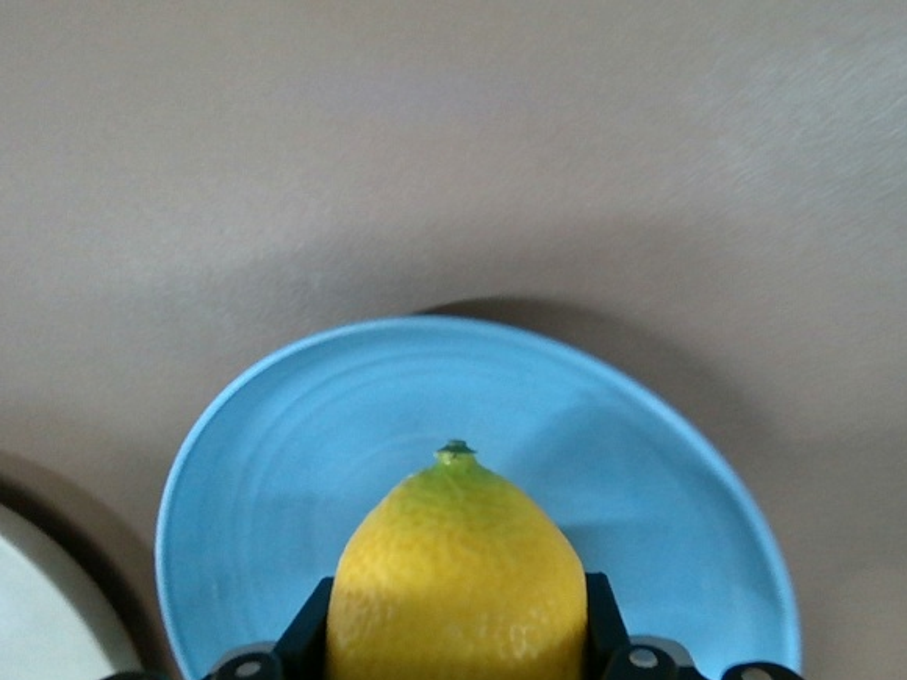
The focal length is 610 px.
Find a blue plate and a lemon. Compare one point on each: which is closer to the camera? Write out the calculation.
Blue plate: pixel (349, 410), depth ≈ 19.5 cm
Lemon: pixel (457, 618), depth ≈ 12.0 cm
Depths: 12.0 < 19.5
Answer: lemon
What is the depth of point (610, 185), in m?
0.172
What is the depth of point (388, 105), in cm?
18.2
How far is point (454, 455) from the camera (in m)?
0.155
